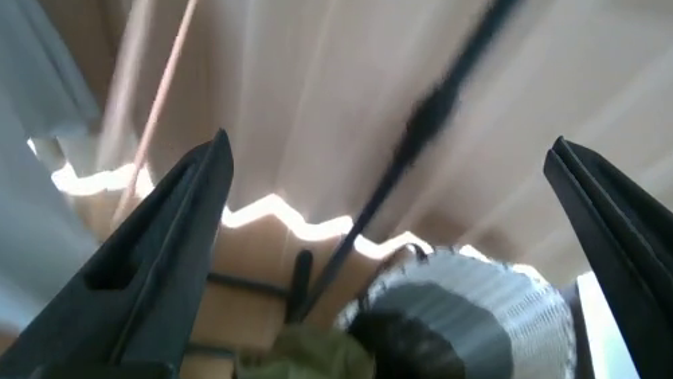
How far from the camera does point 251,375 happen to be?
1.839 feet

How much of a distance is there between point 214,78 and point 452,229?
0.683 m

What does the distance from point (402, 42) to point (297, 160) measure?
0.351m

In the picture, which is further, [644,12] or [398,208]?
[398,208]

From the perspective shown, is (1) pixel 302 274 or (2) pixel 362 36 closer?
(2) pixel 362 36

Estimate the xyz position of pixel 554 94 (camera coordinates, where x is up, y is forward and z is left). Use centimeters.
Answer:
(15.4, 69.0, -35.5)

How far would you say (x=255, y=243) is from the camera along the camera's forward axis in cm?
106.3

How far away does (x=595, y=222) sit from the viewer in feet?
0.389

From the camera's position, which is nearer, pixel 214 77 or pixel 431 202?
pixel 214 77

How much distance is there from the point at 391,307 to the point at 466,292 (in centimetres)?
19.7

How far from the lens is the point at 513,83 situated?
67.7 centimetres

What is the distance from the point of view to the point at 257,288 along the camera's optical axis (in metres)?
1.021

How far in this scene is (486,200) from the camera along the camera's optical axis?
0.973 metres

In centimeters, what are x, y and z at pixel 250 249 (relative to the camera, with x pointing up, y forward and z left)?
(-14.0, 105.2, 19.9)

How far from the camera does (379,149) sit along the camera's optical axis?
0.823m

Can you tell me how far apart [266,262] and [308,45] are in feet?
1.900

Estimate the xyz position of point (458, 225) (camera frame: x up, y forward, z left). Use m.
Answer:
(-0.088, 1.074, -0.304)

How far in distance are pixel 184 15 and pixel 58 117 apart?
0.946 ft

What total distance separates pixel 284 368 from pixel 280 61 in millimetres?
429

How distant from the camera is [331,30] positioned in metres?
0.605

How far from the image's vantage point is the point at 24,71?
62.1 centimetres
